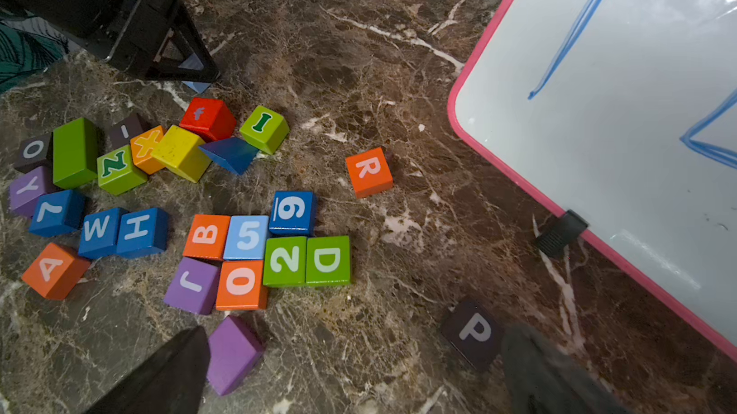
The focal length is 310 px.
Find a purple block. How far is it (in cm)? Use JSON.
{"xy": [192, 292], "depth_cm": 20.7}
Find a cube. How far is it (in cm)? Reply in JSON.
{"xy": [59, 208], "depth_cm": 24.7}
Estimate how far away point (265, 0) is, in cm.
36.0
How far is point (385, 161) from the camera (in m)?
0.252
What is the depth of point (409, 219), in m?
0.230
